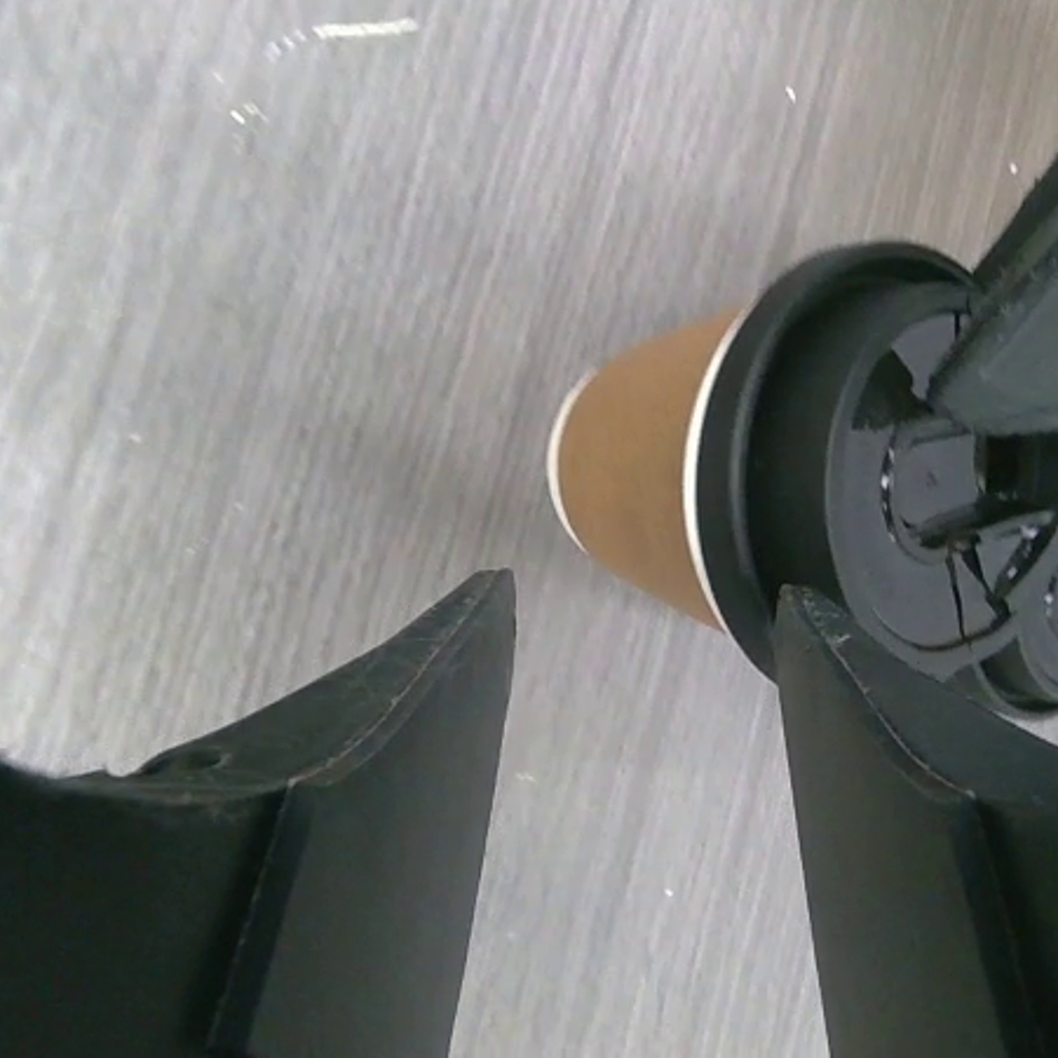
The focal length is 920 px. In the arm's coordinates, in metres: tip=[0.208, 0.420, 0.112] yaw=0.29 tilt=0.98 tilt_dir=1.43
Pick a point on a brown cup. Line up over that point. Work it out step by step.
Brown cup: pixel (620, 460)
Spot straight below the gripper: (445, 558)
Offset right in the picture ≈ 0.014 m
Offset up in the picture ≈ 0.024 m
Picture right, in the arm's axes = (cos(yaw), sin(yaw)) = (cos(0.29), sin(0.29)) = (0.958, 0.286)
Picture up, in the arm's axes = (-sin(yaw), cos(yaw)) = (-0.286, 0.958)
Move = offset right · picture right + offset up · picture up = 0.014 · (0.958, 0.286) + 0.024 · (-0.286, 0.958) = (0.007, 0.027) m
Target = tip + move = (0.208, 0.420) + (0.007, 0.027) = (0.215, 0.447) m
Length of the move = √(0.007² + 0.027²) = 0.028 m
Lined up before moving (within 0.02 m)? 0.028 ≥ 0.02, so no
